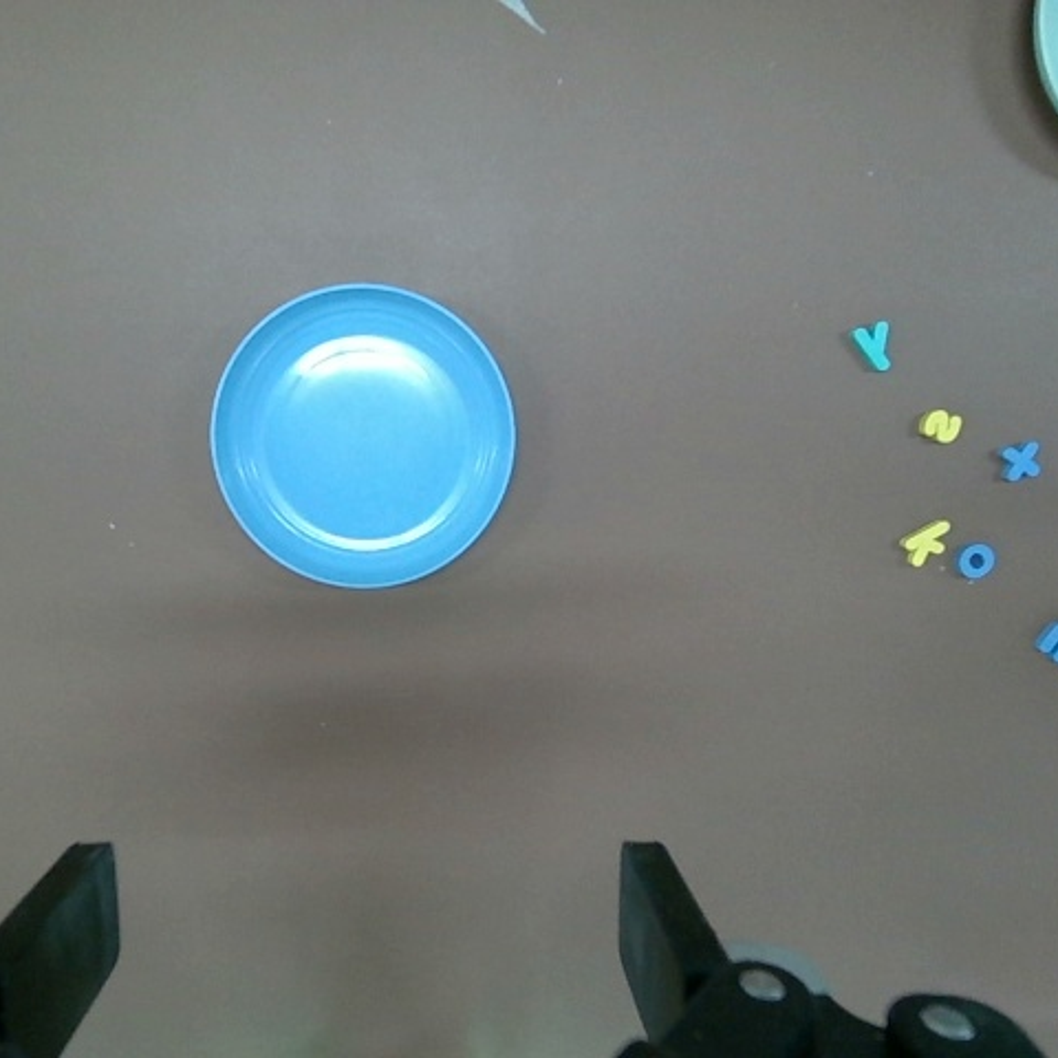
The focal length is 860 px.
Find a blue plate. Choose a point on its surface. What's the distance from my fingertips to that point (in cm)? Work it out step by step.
Where the fingertips would meet: pixel (372, 861), depth ≈ 16.4 cm
Blue plate: pixel (362, 406), depth ≈ 57.0 cm
Forward = object depth - fingertip depth = 57.0 - 16.4 = 40.6 cm
Right of the fingertips ≈ -3.2 cm
Down from the fingertips ≈ -15.0 cm
Total distance = √(forward² + right² + down²) = √(40.6² + (-3.2)² + (-15.0)²) = 43.4 cm
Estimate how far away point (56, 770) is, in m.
0.614
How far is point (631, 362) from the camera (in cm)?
57.8
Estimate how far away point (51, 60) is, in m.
0.536
